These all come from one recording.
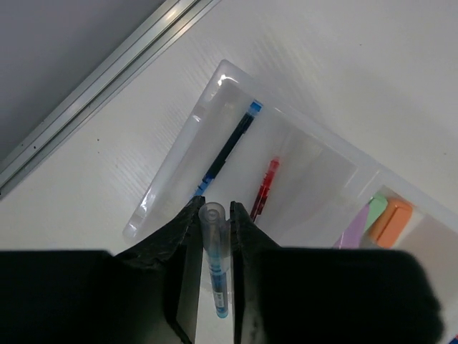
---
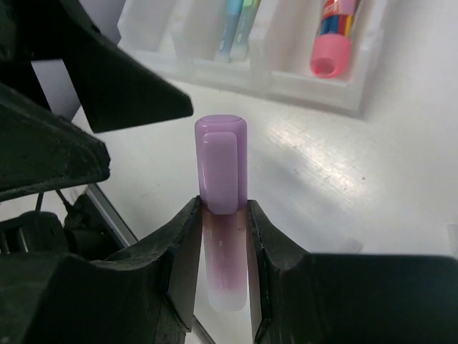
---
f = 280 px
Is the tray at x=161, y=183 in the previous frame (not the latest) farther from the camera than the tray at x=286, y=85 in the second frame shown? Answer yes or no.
No

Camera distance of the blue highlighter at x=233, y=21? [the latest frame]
0.400 m

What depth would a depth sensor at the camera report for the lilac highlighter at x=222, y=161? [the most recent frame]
0.123 m

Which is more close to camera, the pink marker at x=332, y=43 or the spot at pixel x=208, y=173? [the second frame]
The spot at pixel x=208, y=173

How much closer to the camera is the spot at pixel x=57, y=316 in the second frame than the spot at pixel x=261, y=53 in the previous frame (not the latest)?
0.205 m

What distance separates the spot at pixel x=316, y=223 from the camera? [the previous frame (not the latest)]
0.192 m

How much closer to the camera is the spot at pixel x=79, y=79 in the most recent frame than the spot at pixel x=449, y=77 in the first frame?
0.058 m

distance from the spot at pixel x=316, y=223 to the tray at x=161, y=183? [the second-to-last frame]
0.109 m

